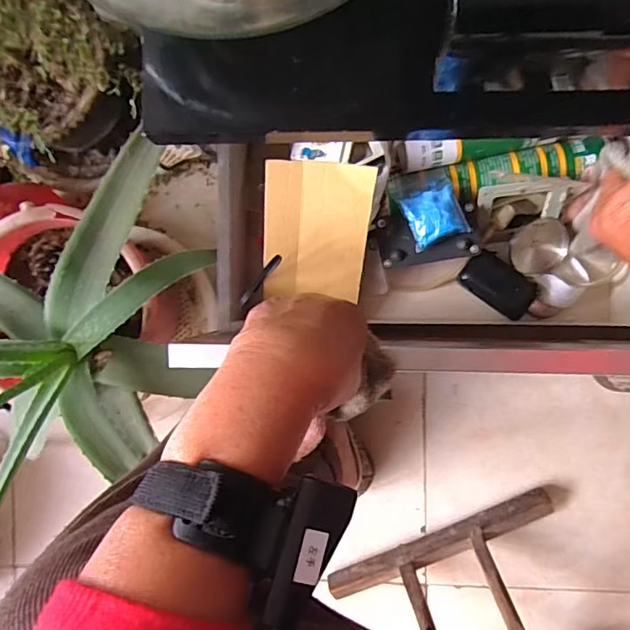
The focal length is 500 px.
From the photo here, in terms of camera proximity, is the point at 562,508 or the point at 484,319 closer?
the point at 484,319

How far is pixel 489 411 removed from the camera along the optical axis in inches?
26.27

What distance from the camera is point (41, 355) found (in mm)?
457

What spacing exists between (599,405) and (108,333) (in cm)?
60.1

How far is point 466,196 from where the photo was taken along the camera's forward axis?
489 millimetres

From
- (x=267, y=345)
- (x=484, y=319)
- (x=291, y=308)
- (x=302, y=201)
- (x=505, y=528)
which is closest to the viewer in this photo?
(x=267, y=345)

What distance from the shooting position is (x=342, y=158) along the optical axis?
487mm

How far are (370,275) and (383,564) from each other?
1.316ft

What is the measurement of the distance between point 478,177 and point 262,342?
329mm

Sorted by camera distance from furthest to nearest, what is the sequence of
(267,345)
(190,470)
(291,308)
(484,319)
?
(484,319), (291,308), (267,345), (190,470)

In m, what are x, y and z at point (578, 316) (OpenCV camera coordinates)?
(0.283, 0.001, 0.534)

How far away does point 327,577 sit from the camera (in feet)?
2.21

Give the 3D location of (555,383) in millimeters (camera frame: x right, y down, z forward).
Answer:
(317, 90, 656)

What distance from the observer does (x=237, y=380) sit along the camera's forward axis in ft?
0.82

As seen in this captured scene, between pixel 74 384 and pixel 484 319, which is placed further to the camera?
pixel 484 319

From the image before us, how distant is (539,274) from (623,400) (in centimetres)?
26.6

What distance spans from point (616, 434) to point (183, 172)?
2.237ft

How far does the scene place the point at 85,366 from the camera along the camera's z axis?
47.3 cm

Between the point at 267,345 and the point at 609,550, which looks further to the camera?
the point at 609,550

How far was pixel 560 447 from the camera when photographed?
659 millimetres

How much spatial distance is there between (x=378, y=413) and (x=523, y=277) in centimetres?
27.5

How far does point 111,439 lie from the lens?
468 millimetres

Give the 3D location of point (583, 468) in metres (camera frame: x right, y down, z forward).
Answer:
(0.352, 0.201, 0.655)
